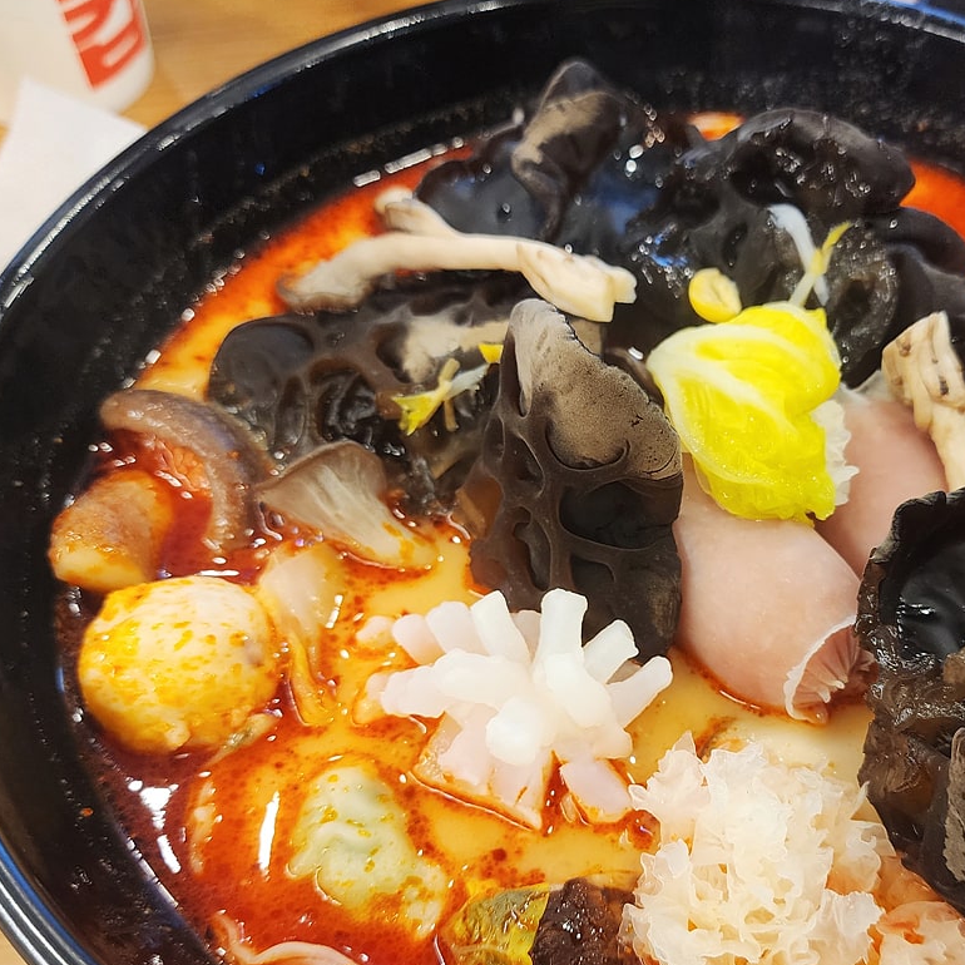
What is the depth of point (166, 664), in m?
0.193
